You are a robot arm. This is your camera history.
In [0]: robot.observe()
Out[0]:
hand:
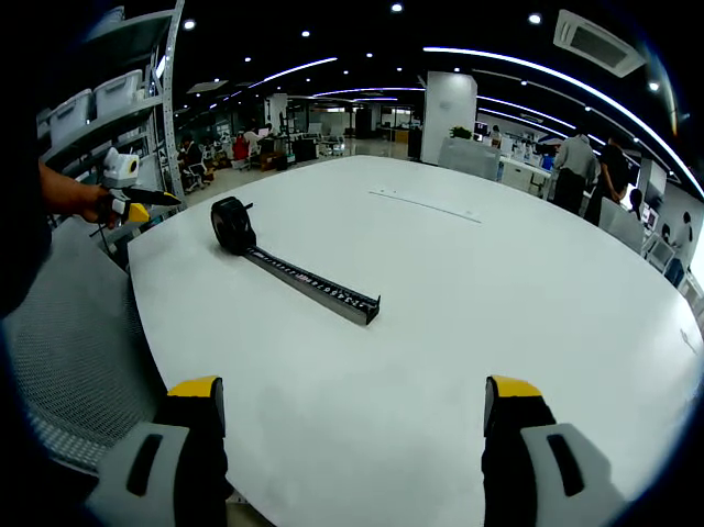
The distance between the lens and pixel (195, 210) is 54.0 cm.
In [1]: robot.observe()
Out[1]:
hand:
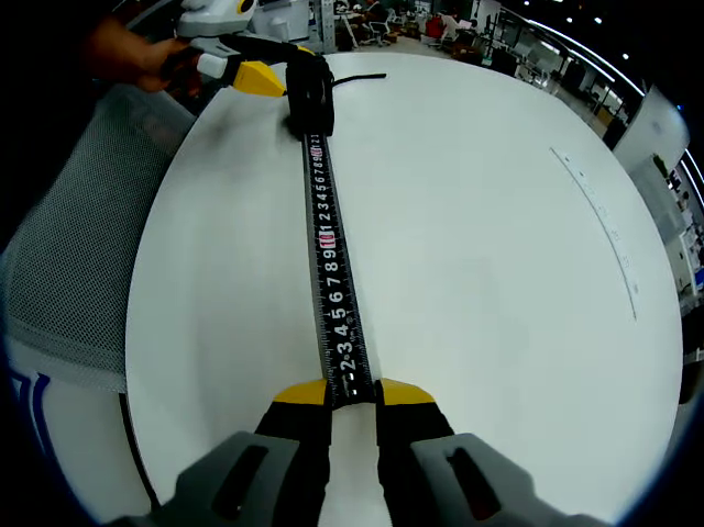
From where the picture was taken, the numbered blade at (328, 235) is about 15.3 cm away.
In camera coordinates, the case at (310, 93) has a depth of 16.7 cm.
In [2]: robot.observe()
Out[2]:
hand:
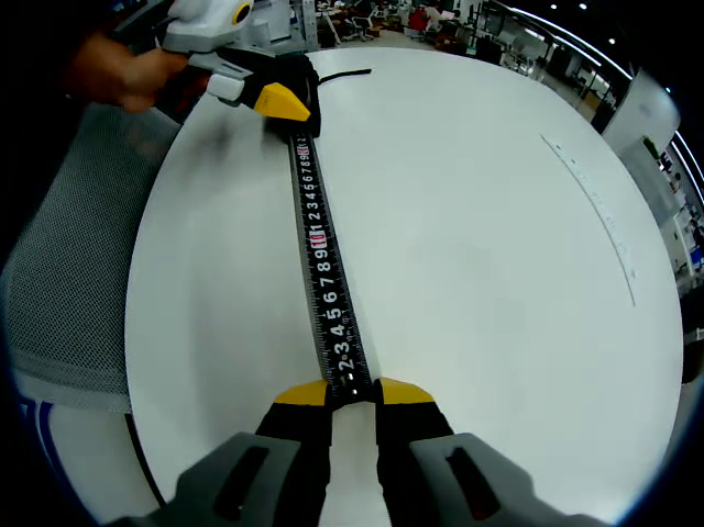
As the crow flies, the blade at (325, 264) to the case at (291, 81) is 17.0 cm.
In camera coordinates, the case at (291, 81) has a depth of 15.0 cm.
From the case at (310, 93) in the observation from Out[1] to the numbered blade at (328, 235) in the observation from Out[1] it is 14.6 cm.
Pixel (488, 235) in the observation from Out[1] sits 16.4 cm from the camera.
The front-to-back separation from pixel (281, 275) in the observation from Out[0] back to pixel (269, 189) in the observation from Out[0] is 34.6 cm.
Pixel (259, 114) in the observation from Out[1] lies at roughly 24.8 cm from the camera.
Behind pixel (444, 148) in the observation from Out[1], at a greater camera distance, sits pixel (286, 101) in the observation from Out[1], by 5.4 cm.
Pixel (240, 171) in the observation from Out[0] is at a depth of 426.0 cm.
